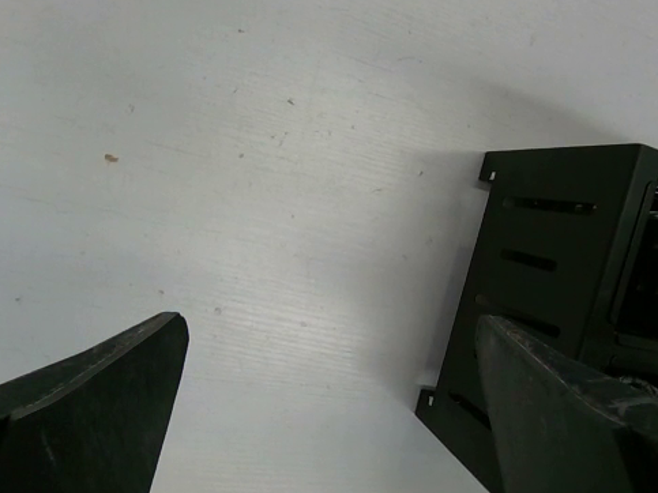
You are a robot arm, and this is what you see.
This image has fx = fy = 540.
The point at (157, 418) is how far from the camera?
approx. 0.131 metres

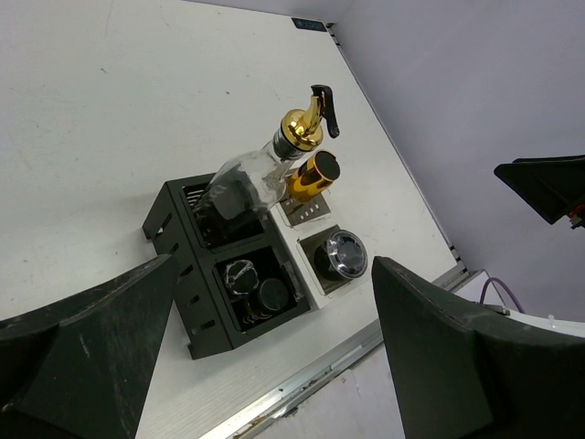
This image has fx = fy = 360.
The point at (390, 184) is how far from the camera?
approx. 0.802 metres

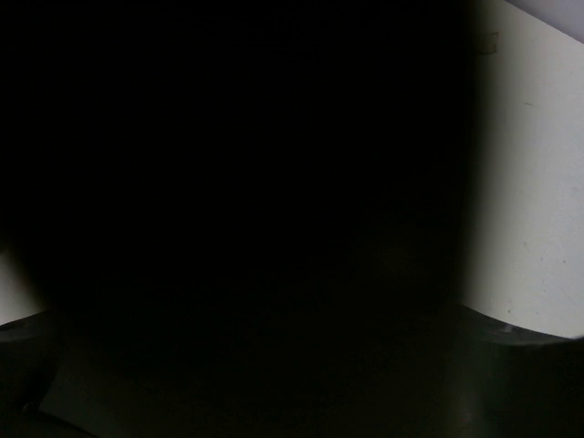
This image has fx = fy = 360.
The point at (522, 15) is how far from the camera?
approx. 0.341 metres

